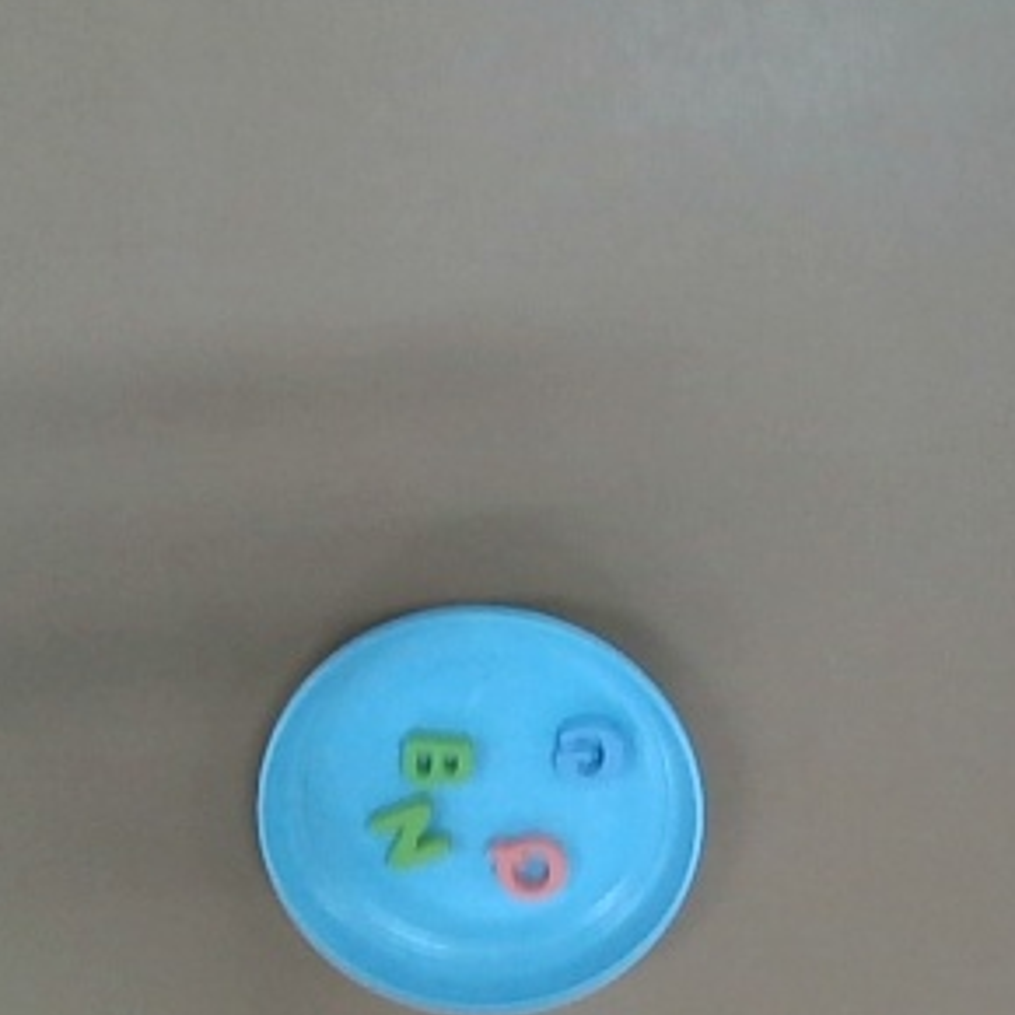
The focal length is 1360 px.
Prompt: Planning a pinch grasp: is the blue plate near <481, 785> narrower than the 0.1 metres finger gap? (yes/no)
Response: No

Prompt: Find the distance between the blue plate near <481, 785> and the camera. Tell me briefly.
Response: The distance from the camera to the blue plate near <481, 785> is 24.3 inches.

